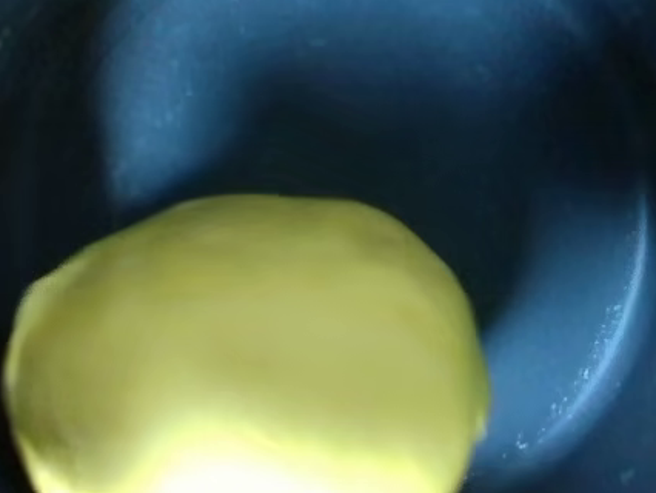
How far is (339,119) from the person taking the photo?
7.25 inches

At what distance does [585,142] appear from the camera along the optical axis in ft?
0.62

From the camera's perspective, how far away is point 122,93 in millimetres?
180

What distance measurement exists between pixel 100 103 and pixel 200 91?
0.064ft

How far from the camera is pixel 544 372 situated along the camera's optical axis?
0.19m

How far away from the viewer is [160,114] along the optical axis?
0.593 ft

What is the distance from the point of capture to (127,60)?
179 millimetres

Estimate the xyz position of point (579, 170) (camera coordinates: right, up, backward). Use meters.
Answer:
(0.050, 0.015, -0.190)

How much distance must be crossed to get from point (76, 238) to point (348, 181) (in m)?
0.06

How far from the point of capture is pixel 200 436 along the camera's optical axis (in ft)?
0.42

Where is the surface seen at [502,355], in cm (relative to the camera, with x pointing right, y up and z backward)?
(3.5, -2.2, -19.2)

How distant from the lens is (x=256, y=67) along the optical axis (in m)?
0.18

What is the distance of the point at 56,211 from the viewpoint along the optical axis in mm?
181

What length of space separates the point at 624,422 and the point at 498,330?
0.095 feet

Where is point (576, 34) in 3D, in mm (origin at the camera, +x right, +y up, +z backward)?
(48, 41, -186)

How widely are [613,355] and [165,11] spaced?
0.11 meters

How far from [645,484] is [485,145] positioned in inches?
2.73
